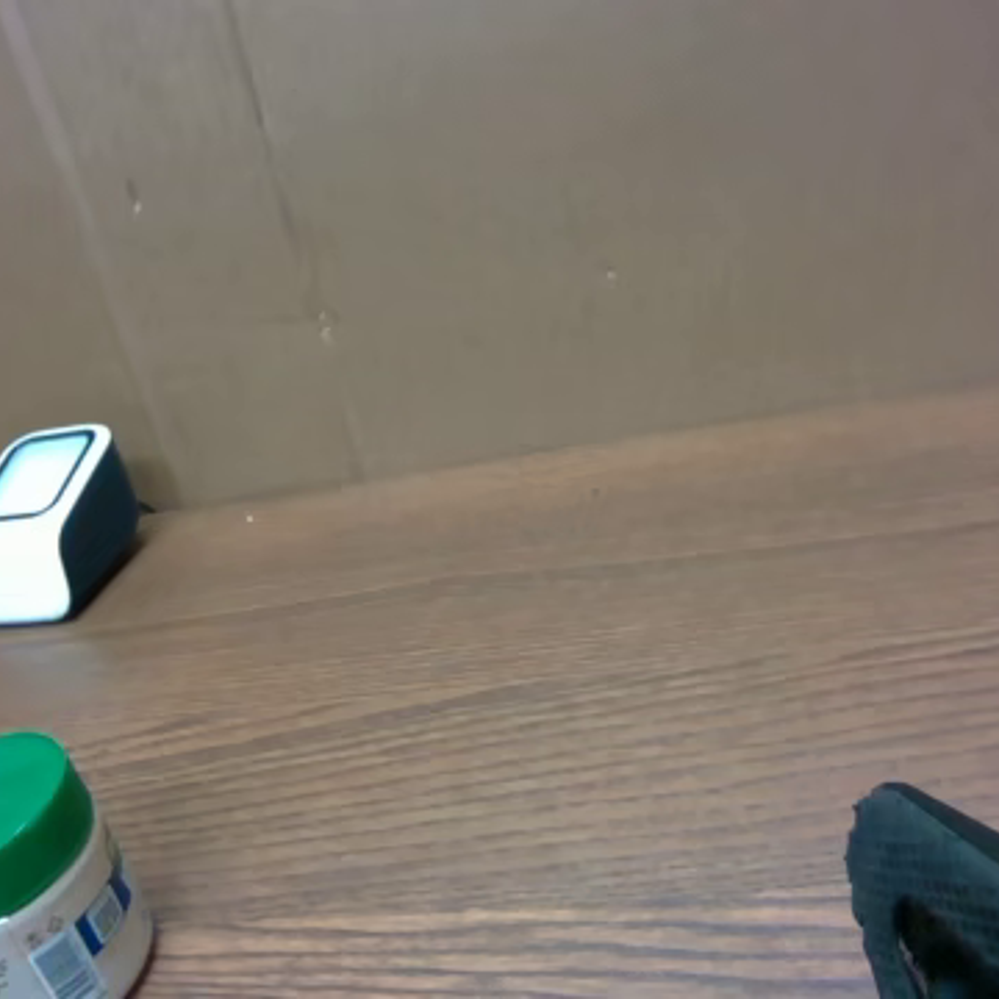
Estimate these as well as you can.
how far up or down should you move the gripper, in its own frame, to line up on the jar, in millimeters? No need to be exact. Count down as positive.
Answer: 164
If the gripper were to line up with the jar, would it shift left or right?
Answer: left
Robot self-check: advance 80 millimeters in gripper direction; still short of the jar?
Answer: yes
